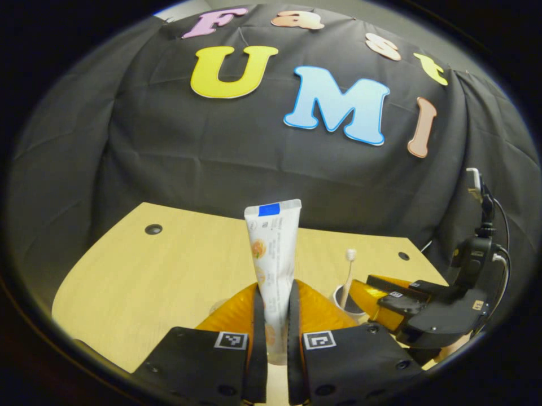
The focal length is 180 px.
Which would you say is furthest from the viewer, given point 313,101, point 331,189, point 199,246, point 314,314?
point 331,189

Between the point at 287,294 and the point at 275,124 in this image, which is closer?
the point at 287,294

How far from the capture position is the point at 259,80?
1.882ft

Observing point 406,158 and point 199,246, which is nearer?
point 199,246

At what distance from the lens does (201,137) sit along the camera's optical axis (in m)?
0.660

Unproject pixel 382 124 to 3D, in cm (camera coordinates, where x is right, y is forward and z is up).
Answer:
(46.8, 59.1, 38.5)

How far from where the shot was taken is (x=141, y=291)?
11.05 inches

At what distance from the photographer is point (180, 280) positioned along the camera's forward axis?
0.354 m

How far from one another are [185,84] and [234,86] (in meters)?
0.217

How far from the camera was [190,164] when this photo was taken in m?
0.707

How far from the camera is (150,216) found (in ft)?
1.880

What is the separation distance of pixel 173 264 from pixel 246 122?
61.2cm

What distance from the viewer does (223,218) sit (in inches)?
26.55

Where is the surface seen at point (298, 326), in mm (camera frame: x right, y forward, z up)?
(14, 74, -75)

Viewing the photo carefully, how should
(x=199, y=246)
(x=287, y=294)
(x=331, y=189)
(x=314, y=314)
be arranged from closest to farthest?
(x=314, y=314)
(x=287, y=294)
(x=199, y=246)
(x=331, y=189)

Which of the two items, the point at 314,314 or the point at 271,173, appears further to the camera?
the point at 271,173

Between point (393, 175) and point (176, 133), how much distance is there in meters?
0.971

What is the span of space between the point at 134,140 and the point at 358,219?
114.4 centimetres

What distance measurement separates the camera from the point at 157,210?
0.625 m

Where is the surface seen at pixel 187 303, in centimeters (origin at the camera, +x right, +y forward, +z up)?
(-18.1, 29.9, -24.0)

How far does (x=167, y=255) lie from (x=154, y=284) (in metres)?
0.117

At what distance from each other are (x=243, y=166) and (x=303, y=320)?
2.278 ft

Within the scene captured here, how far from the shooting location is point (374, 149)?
25.15 inches
